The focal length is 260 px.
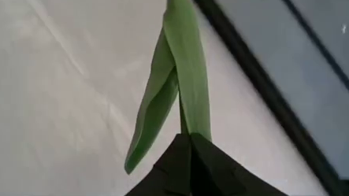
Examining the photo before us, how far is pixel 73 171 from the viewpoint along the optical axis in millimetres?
271

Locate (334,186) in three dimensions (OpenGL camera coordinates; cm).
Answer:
(23.2, -13.0, -38.0)

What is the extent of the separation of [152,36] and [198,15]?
0.259ft

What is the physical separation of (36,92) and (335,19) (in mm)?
1805

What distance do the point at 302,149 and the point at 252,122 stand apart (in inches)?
3.49

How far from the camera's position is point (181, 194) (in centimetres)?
6.0

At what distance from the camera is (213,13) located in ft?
1.243

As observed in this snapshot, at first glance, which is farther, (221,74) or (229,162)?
(221,74)

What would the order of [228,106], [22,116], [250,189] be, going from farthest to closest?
[228,106], [22,116], [250,189]

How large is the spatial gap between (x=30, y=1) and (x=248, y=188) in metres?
0.335

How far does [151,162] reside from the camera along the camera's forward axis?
0.992ft

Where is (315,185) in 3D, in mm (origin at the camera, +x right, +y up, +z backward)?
(202, -126, -373)

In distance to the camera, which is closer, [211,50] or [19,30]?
[19,30]

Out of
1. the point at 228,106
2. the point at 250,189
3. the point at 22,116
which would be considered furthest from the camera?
the point at 228,106

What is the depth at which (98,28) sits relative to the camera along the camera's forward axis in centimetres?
32.0

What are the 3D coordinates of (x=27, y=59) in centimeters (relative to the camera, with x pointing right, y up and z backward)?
(-16.7, 4.4, -28.3)

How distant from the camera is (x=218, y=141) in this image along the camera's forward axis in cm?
33.7

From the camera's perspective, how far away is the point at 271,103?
14.87 inches

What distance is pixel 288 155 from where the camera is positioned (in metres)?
0.370

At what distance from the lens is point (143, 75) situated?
324mm

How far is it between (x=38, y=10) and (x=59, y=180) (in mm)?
201

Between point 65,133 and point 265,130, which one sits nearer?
point 65,133

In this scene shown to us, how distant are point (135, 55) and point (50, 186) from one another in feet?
0.597
